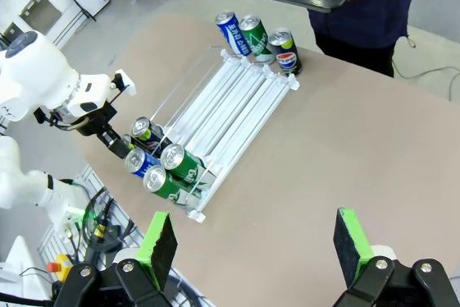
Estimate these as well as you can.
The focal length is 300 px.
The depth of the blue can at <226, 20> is 0.681 m.
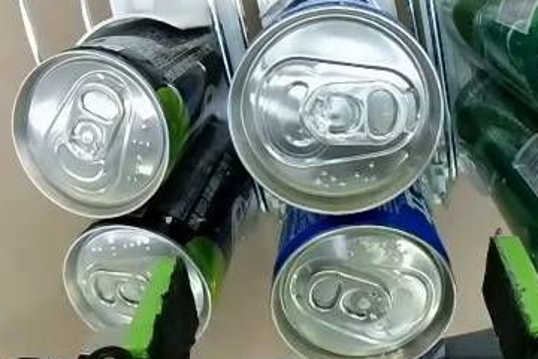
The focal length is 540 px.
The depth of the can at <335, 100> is 0.125 m.
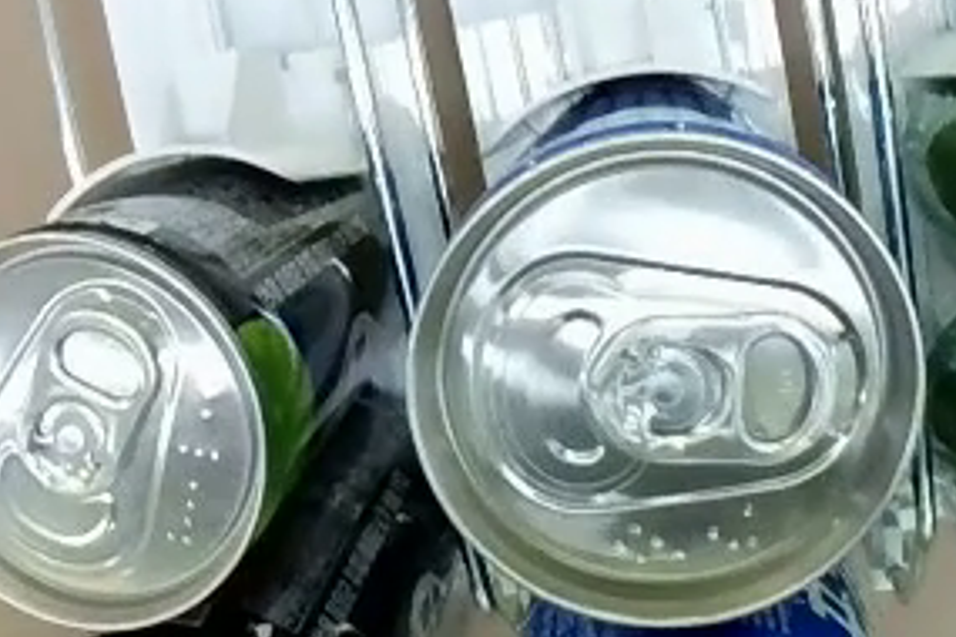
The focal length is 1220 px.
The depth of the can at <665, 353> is 0.117 m.
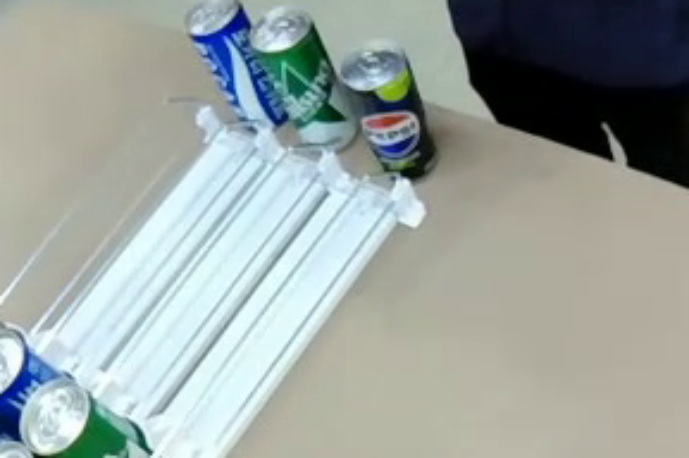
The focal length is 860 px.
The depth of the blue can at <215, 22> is 0.684 m.
